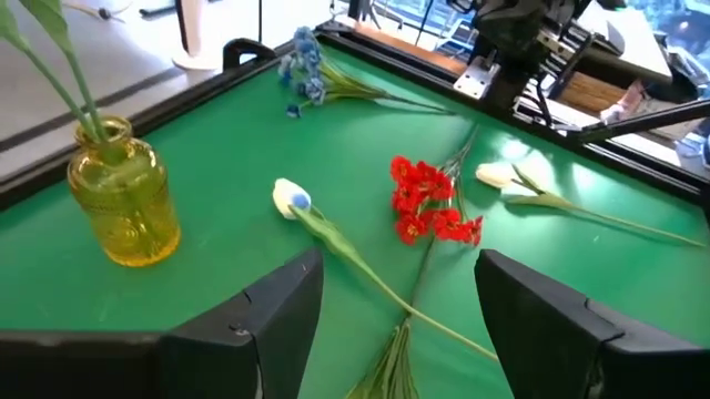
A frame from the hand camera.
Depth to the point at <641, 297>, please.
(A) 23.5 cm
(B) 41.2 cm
B

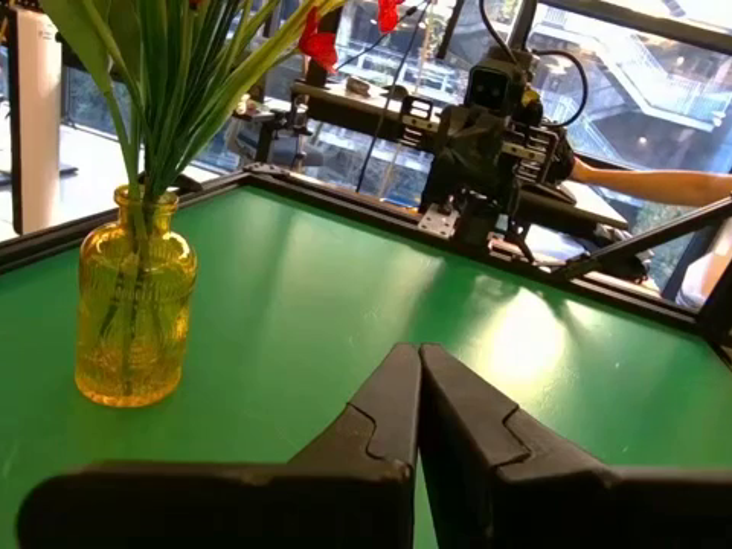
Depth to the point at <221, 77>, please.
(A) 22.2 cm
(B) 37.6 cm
A

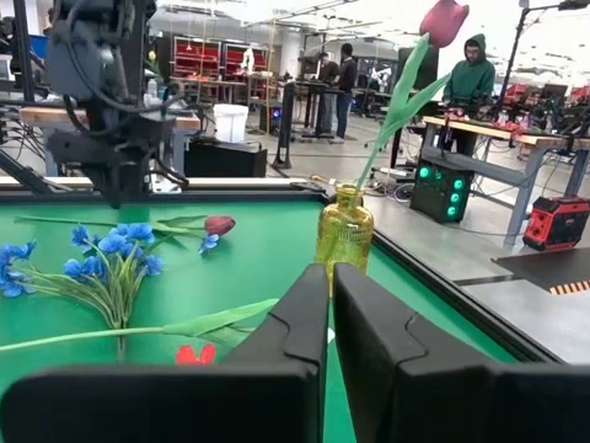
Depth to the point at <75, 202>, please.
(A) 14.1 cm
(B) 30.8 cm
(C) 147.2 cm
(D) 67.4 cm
D

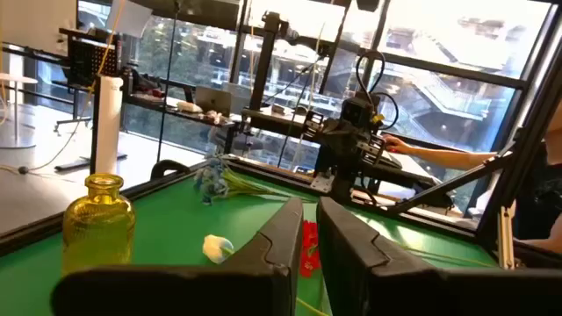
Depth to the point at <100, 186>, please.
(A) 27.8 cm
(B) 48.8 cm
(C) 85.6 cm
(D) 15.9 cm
A

